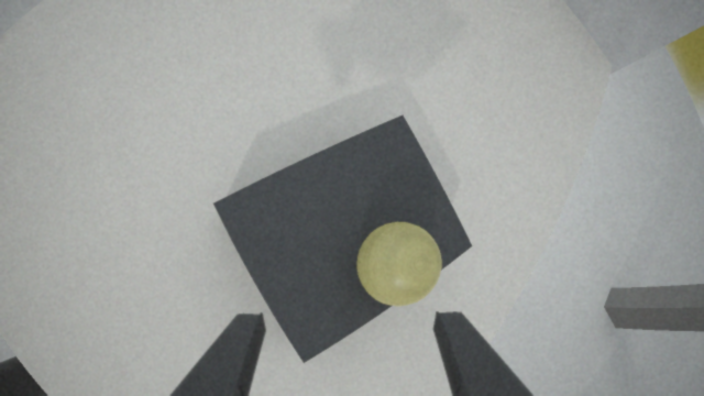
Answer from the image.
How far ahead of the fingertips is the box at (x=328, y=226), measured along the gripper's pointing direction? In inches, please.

~3.5in

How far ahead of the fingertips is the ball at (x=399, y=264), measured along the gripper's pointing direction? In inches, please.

~2.0in

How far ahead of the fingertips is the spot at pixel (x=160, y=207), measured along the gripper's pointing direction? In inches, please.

~4.2in

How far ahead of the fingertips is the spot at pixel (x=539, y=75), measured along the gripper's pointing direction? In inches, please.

~11.6in

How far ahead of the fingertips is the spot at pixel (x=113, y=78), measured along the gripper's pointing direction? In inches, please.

~5.6in

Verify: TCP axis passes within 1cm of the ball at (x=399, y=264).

no

